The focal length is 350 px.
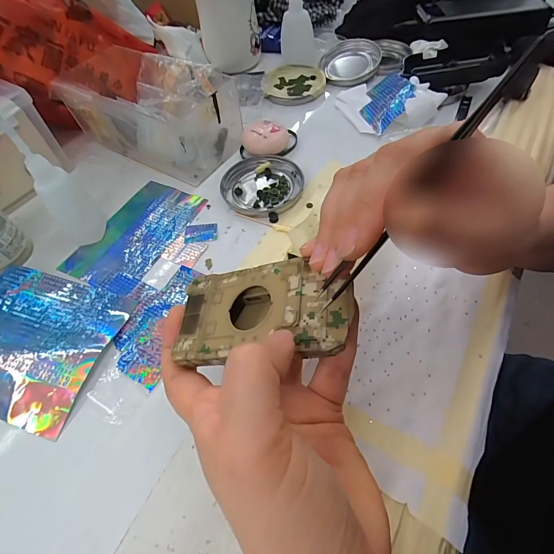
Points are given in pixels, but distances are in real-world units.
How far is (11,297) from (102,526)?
0.611 feet

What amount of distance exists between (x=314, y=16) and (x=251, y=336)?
53.4 centimetres

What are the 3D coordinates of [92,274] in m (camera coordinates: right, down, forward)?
(-0.155, -0.003, 0.297)

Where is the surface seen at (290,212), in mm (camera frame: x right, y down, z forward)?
(13, -60, 319)

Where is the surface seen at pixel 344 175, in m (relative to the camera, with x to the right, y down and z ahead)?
(0.032, -0.048, 0.160)

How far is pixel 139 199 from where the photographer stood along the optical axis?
13.67 inches

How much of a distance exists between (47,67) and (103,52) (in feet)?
0.228

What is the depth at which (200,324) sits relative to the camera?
0.610ft

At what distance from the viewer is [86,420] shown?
0.233m

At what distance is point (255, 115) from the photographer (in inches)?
16.08

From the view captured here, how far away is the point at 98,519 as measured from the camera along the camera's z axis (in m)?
0.204

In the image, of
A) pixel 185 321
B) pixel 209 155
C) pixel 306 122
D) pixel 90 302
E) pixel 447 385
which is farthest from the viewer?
pixel 306 122

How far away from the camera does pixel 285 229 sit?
11.96 inches

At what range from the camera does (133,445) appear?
0.223 metres

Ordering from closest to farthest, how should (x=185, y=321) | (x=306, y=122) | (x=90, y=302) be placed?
1. (x=185, y=321)
2. (x=90, y=302)
3. (x=306, y=122)

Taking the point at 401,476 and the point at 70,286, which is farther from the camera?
the point at 70,286

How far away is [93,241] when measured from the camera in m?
0.318

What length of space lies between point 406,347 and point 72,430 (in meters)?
0.227

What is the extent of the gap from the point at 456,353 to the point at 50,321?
299mm

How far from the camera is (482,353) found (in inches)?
9.11

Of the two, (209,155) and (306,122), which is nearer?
(209,155)

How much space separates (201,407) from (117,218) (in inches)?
9.61

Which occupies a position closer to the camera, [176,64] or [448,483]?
[448,483]
